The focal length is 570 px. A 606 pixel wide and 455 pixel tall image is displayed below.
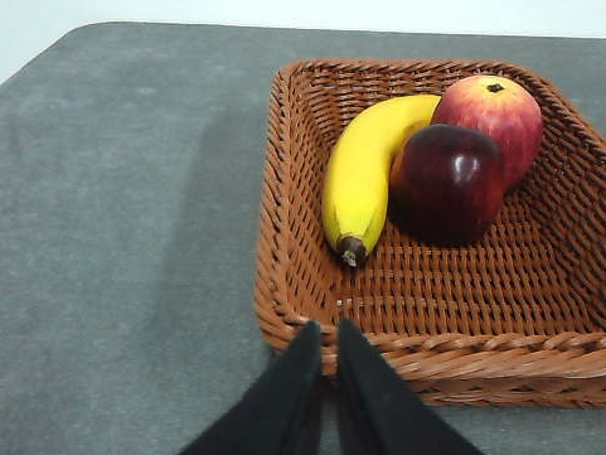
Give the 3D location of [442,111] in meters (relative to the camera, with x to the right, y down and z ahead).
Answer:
(0.088, -0.073, 0.354)

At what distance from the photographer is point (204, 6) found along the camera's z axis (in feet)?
2.31

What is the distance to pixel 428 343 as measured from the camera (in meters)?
0.21

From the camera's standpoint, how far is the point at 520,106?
341mm

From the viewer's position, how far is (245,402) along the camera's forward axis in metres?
0.09

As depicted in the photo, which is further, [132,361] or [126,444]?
[132,361]

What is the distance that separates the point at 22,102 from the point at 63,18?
9.56 inches

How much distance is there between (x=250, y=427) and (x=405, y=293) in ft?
0.75

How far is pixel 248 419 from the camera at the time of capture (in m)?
0.08

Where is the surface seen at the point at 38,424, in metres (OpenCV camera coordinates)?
(-0.110, 0.082, 0.250)

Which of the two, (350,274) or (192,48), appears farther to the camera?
(192,48)

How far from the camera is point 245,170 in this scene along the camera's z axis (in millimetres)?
422

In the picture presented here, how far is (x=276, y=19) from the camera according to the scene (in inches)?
28.04

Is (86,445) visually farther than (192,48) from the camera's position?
No

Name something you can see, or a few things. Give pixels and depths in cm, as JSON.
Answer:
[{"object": "dark maroon fruit", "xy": [446, 180], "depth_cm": 30.4}, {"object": "banana", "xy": [364, 167], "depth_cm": 32.6}, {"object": "red-orange fruit", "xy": [497, 117], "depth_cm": 33.4}]

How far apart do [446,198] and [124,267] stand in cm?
18.5

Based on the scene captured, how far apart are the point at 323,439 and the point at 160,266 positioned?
142 millimetres

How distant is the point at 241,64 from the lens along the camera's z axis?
609 mm
